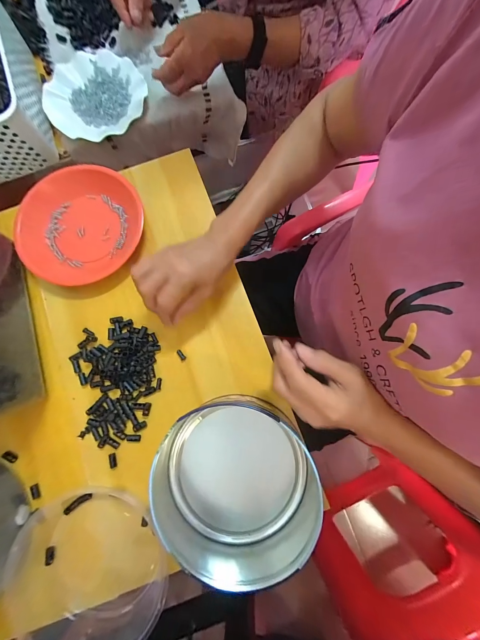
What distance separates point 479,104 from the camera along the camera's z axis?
5.60 inches

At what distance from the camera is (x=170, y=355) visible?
37.5 centimetres

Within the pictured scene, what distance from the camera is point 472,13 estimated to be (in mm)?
144

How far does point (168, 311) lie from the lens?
30.7 cm

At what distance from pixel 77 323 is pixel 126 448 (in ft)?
0.645

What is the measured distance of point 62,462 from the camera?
34.7 centimetres

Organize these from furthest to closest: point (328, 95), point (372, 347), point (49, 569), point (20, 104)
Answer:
1. point (20, 104)
2. point (49, 569)
3. point (328, 95)
4. point (372, 347)

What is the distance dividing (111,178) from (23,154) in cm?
17.7

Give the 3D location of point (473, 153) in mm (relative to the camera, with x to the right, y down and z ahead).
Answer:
(134, -95, 144)

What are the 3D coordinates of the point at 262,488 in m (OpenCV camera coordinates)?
(0.045, 0.333, 0.497)

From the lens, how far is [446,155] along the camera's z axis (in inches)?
6.18

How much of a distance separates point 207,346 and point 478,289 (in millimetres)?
301

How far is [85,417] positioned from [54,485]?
9.3 cm

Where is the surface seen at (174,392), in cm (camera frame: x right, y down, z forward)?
(-9.5, 10.6, 36.7)

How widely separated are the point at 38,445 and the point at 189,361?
24.3 centimetres

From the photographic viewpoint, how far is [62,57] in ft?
1.649

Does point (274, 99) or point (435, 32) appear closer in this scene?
point (435, 32)

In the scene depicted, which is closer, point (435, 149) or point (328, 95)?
point (435, 149)

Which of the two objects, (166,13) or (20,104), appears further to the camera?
(166,13)

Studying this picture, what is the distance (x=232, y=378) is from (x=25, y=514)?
0.323m

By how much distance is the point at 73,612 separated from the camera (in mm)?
319

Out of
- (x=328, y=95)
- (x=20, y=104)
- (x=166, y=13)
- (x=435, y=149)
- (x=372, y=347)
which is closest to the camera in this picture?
(x=435, y=149)

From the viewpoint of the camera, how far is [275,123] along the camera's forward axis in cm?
59.9
